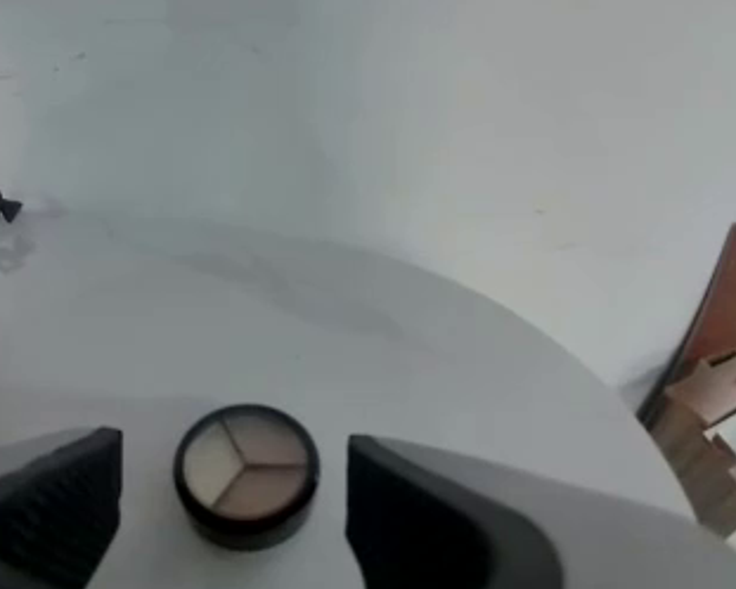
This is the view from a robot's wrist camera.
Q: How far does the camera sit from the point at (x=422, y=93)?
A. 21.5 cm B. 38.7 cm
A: B
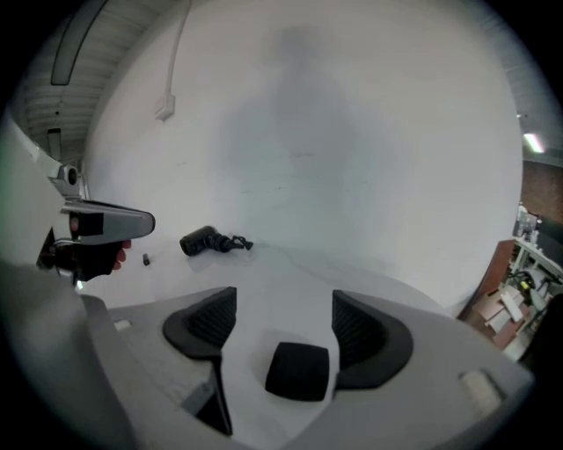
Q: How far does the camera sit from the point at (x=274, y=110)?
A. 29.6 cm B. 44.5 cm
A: A
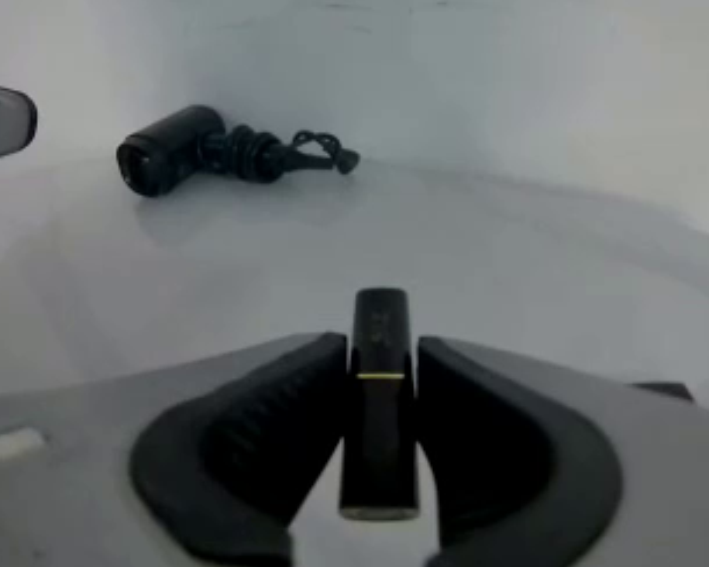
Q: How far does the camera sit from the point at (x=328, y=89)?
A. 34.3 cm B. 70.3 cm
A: A
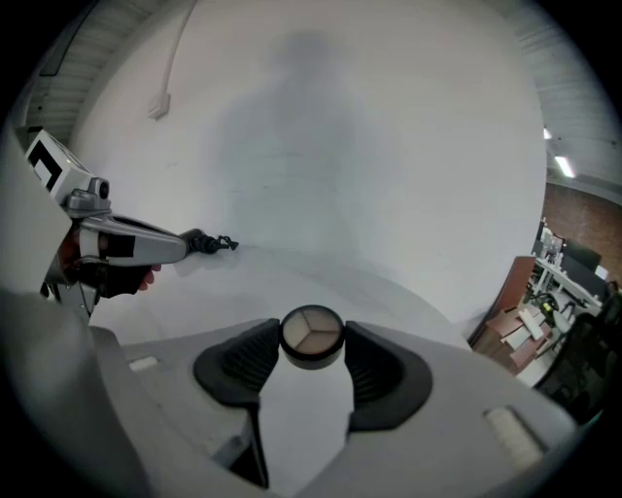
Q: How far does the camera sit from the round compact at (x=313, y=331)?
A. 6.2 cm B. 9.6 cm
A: B
